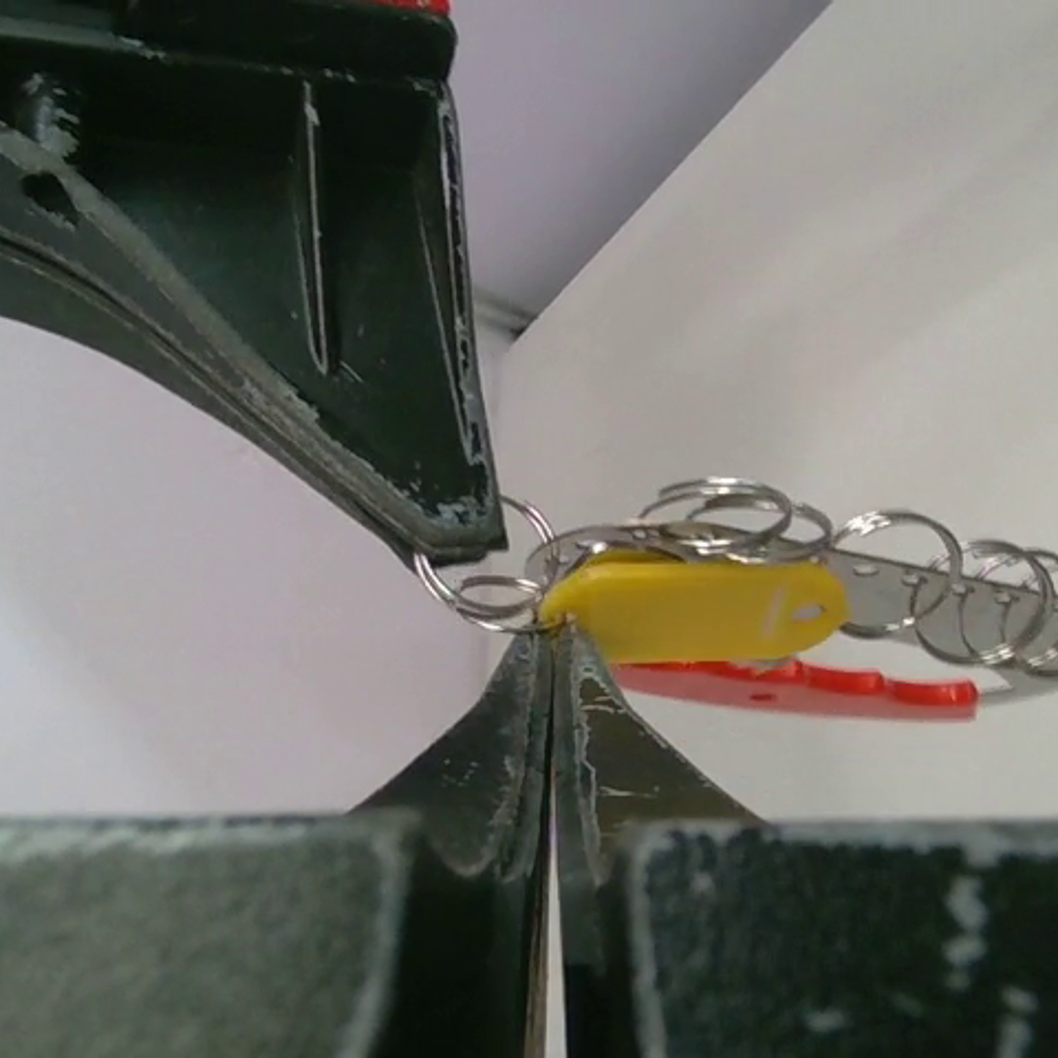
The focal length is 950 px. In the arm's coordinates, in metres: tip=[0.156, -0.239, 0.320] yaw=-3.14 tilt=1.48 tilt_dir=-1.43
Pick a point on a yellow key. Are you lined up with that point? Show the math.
Yellow key: at (662, 611)
Where the gripper would land if lowered straight down: (670, 672)
Gap right in the image ≈ 0.009 m
Gap up in the image ≈ 0.006 m
Image right, in the arm's axes = (cos(yaw), sin(yaw)) = (cos(-3.14), sin(-3.14)) = (-1.000, -0.002)
Image up, in the arm's axes = (-sin(yaw), cos(yaw)) = (0.002, -1.000)
Move = gap right × image right + gap up × image up = 0.009 × (-1.000, -0.002) + 0.006 × (0.002, -1.000) = (-0.009, -0.006) m
Goal = tip + move = (0.156, -0.239) + (-0.009, -0.006) = (0.147, -0.245) m
Length of the move = √((-0.009)² + (-0.006)²) = 0.011 m
Lined up (within 0.02 m)? 0.011 < 0.02, so yes
